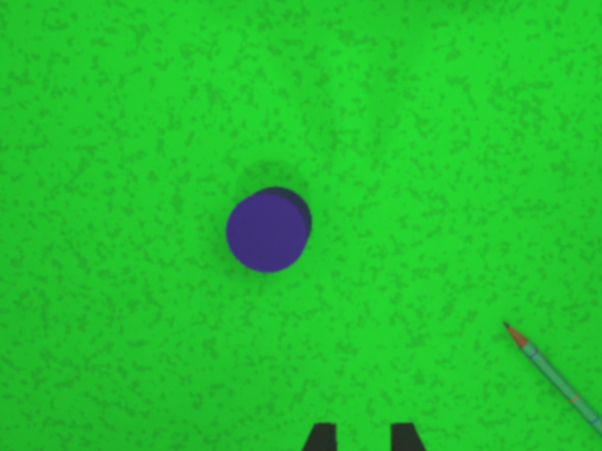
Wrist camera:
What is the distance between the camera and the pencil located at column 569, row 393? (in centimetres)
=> 25.7
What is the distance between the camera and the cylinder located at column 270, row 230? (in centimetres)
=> 23.1
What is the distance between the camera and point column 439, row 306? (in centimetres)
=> 26.3
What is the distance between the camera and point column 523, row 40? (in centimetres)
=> 23.5
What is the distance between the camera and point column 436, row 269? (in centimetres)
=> 25.9
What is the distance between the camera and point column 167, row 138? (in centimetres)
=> 26.2
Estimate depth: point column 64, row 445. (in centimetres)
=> 30.0
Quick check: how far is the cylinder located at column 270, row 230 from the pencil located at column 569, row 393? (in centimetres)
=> 18.8
